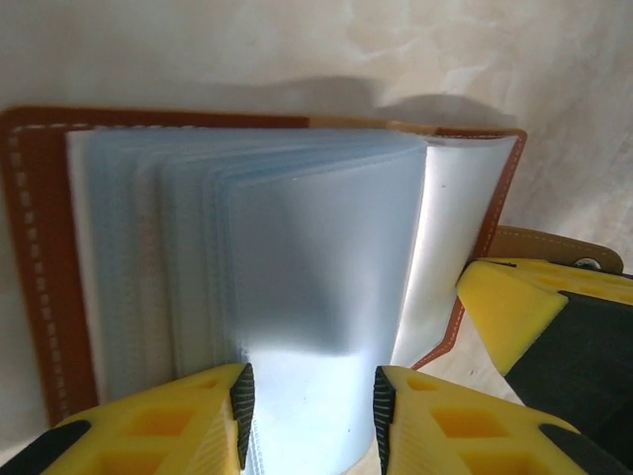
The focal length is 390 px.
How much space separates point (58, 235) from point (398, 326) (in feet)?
0.331

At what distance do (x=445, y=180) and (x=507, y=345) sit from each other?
0.063 metres

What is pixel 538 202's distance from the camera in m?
0.189

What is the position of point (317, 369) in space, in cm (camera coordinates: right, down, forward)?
(0.2, 3.5, 10.6)

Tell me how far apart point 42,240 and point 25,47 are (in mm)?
31

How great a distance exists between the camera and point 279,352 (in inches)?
3.75

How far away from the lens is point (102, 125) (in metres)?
0.068

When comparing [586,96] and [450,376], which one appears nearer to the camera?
[586,96]

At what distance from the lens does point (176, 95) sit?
0.241 ft

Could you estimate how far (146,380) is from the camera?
84 millimetres

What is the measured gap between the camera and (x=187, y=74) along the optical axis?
7.3cm

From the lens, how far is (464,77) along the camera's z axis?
121 millimetres

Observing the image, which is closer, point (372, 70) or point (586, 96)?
point (372, 70)

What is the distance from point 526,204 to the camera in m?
0.183

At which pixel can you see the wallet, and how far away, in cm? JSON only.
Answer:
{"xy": [35, 257], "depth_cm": 6.9}

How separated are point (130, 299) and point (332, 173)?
4.9 cm

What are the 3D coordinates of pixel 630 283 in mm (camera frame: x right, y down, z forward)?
(118, 16, 141)

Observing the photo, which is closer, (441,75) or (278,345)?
(278,345)
